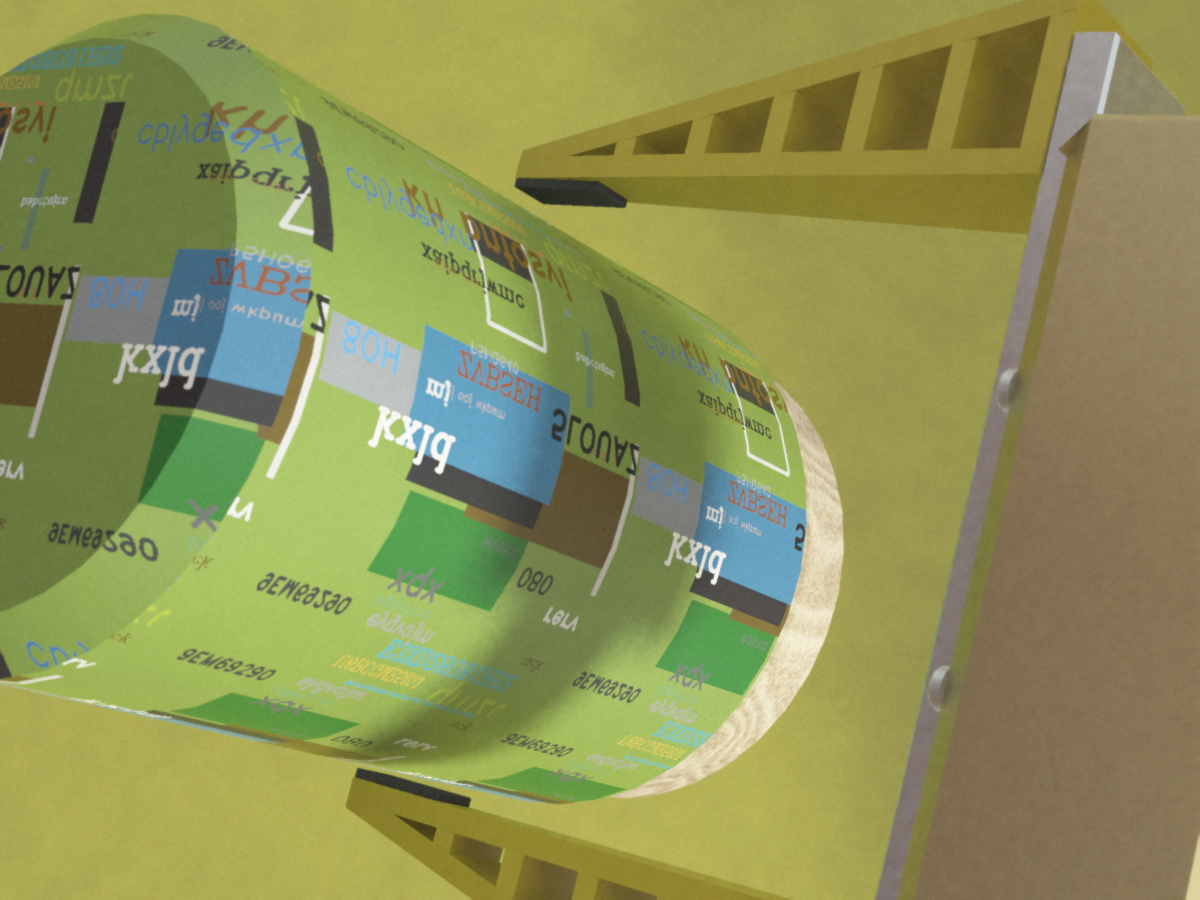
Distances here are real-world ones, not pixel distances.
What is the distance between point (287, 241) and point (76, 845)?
1272 millimetres

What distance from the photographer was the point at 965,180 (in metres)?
0.250

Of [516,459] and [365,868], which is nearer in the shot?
[516,459]

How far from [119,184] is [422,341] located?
0.134 ft

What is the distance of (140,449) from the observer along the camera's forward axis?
0.758 ft

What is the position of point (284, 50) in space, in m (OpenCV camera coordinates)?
(-0.247, -0.313, 1.619)

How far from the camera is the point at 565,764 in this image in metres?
0.306

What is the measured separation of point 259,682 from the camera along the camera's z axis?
0.255 metres

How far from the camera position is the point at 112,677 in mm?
245

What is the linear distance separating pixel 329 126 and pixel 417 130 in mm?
1372

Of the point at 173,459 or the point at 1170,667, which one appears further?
the point at 173,459

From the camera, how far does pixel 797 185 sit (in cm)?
26.9

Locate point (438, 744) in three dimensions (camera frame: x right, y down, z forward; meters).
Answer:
(-0.022, 0.041, 0.287)

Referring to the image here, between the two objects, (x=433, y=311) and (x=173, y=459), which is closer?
(x=173, y=459)

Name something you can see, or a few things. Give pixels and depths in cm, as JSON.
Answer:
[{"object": "jar", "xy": [374, 446], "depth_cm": 24.1}]

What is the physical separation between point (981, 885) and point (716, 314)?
1.356m

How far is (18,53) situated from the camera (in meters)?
1.612

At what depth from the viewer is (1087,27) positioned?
24.6 cm
